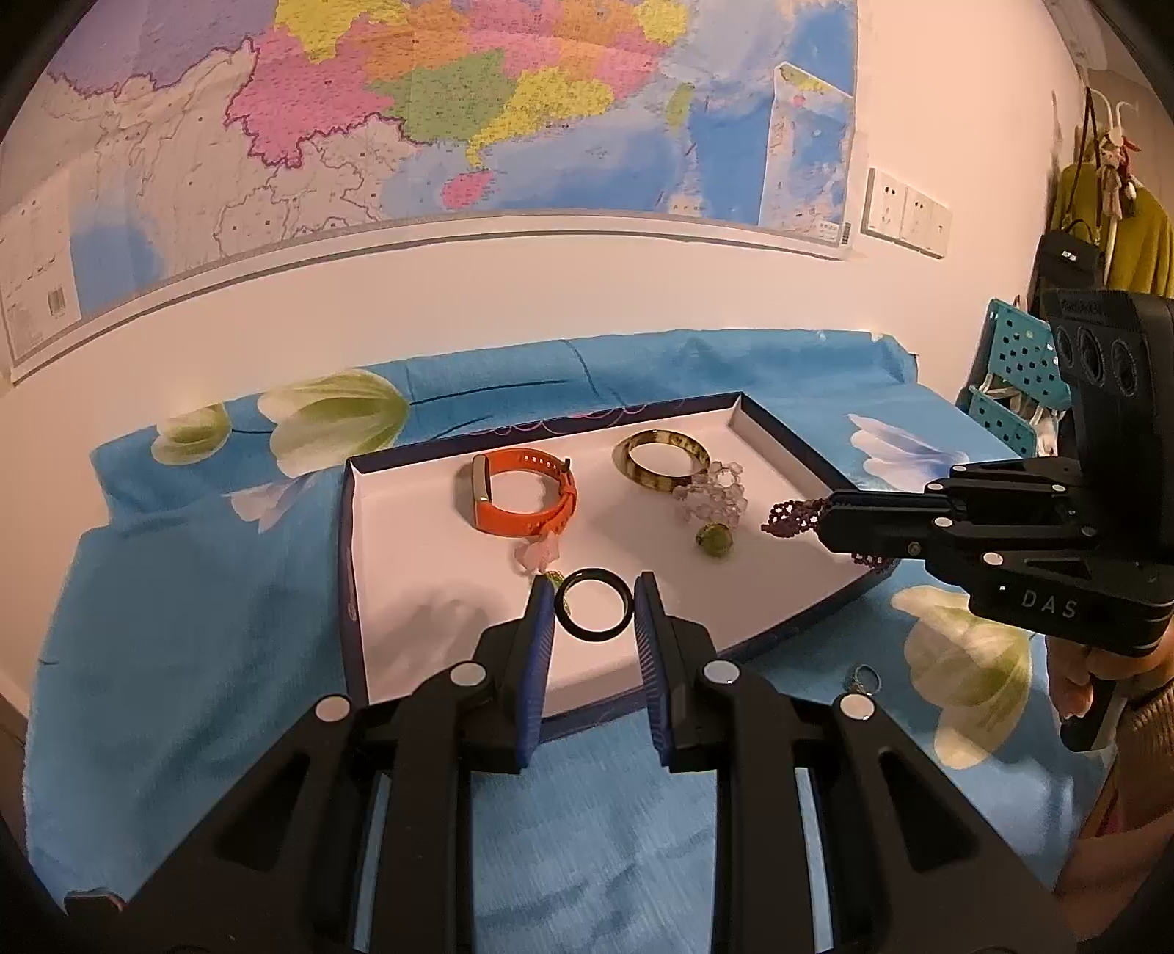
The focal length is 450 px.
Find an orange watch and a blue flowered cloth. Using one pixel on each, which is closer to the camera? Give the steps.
Orange watch: at (495, 521), depth ≈ 23.9 cm
Blue flowered cloth: at (221, 597), depth ≈ 18.5 cm
Compare the depths: 18.5 < 23.9
Closer: blue flowered cloth
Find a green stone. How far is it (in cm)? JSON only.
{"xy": [715, 538], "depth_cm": 24.6}
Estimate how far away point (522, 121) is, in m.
0.253
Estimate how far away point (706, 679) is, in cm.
7.6
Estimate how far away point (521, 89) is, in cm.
23.5
